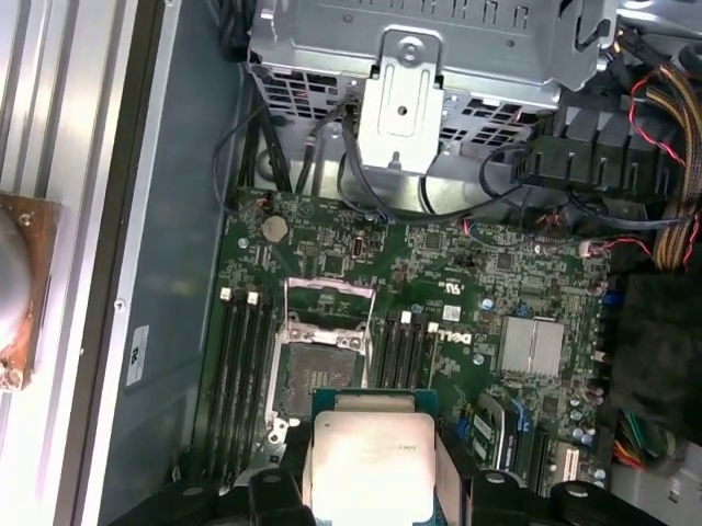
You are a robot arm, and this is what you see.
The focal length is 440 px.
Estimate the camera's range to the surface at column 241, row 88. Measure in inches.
13.2 in
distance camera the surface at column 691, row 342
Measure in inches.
9.8 in
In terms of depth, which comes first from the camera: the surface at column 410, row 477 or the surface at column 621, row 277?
The surface at column 410, row 477
